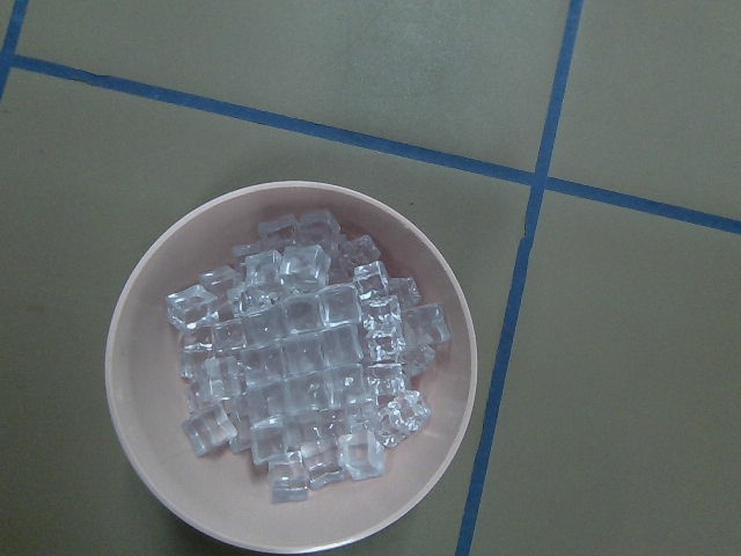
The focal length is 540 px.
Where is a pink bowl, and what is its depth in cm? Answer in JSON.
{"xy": [217, 492], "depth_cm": 32.0}
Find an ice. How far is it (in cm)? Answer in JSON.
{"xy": [210, 429], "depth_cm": 33.8}
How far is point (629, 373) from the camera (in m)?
0.397
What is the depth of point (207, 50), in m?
0.397
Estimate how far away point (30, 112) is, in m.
0.389
